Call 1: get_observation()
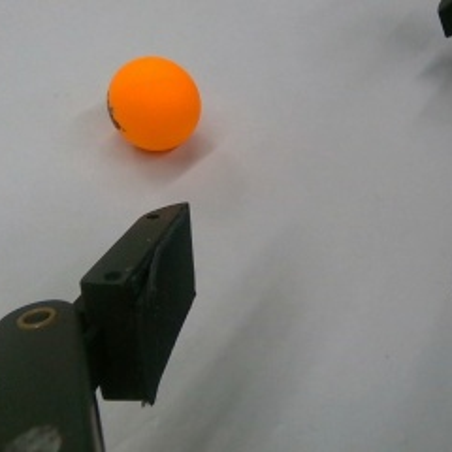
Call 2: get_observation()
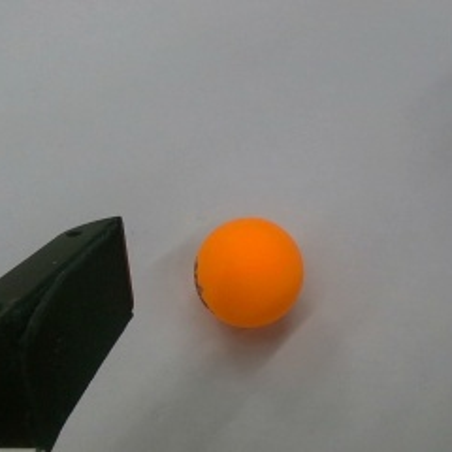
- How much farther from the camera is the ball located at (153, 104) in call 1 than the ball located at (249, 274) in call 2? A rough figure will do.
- 31 mm
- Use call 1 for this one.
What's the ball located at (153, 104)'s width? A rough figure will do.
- ~38 mm
